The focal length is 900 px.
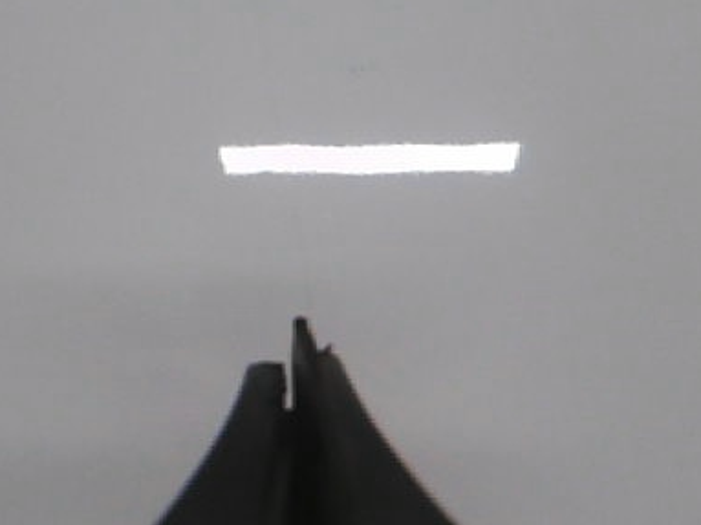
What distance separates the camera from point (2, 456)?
302mm

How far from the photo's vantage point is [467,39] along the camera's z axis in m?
0.315

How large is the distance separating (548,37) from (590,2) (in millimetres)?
20

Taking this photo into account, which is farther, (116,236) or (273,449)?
(116,236)

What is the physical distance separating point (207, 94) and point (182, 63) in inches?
0.57

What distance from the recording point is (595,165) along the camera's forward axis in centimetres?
31.4

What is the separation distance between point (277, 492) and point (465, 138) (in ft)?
0.790

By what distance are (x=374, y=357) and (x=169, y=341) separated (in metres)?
0.069

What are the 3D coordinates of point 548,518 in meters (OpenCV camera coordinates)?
(0.063, 0.081, 0.306)

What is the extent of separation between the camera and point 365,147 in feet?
1.021

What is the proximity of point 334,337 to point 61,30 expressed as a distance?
14.5 cm

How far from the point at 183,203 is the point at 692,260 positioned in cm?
17.2

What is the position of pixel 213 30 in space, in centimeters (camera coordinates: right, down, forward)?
(-4.8, -8.2, 31.1)

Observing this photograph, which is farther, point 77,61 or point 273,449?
point 77,61

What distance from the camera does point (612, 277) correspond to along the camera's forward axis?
312 mm

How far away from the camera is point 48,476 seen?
30.1 centimetres

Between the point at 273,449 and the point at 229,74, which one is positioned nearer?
the point at 273,449

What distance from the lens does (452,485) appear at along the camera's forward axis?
0.996 feet

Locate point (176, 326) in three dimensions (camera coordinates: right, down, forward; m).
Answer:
(-0.059, 0.022, 0.305)

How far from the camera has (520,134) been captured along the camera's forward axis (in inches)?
12.36

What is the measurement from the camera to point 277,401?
0.103 meters
